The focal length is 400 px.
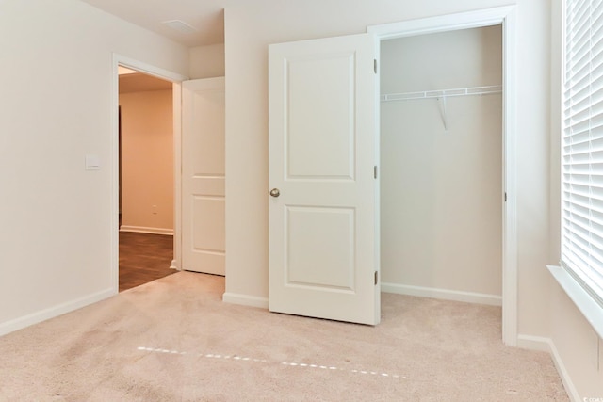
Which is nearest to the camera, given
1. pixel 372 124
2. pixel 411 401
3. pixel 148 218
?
pixel 411 401

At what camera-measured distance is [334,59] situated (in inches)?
108

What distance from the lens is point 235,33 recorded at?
3.19 metres

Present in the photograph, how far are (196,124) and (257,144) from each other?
137 centimetres

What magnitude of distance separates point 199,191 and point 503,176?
115 inches

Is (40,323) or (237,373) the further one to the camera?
(40,323)

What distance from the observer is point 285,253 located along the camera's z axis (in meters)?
2.98

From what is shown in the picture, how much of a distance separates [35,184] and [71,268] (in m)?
0.71

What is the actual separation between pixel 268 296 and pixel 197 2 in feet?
7.83

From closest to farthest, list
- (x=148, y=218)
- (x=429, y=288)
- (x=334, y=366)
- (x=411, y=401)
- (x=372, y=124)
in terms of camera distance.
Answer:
(x=411, y=401)
(x=334, y=366)
(x=372, y=124)
(x=429, y=288)
(x=148, y=218)

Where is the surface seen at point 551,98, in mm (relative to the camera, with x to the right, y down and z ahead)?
(1443, -592, 2297)

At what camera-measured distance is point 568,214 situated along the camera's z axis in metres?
1.98

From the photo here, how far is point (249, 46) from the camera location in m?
3.14

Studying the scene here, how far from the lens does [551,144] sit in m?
2.30

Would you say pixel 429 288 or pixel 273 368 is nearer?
pixel 273 368

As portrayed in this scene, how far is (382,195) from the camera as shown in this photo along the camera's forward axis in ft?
11.7

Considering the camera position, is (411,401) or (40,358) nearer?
(411,401)

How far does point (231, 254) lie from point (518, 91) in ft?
7.72

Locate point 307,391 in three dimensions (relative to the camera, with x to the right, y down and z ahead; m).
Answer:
(0.03, 0.92, 1.92)

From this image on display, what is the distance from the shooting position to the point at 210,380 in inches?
79.3

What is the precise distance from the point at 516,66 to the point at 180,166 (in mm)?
3292

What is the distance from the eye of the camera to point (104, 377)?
2049mm

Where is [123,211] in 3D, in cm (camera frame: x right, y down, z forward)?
(-321, 19, 719)
